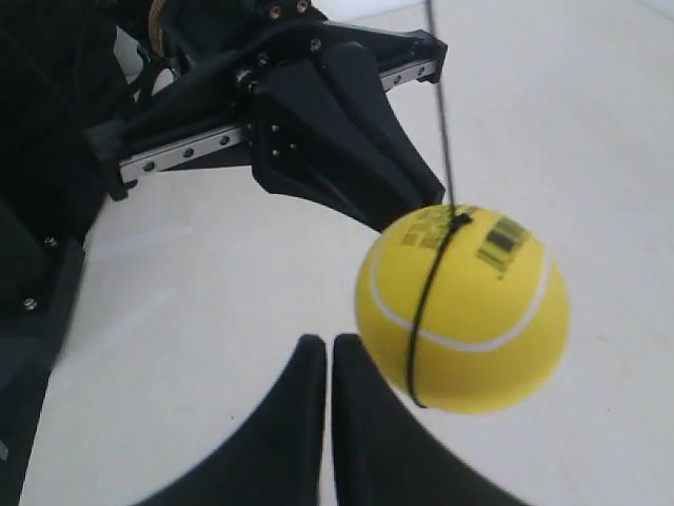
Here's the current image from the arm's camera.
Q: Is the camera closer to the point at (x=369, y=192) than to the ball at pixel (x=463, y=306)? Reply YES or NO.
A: NO
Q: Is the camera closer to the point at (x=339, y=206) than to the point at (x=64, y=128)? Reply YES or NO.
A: YES
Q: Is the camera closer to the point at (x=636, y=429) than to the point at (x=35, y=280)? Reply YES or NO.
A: YES
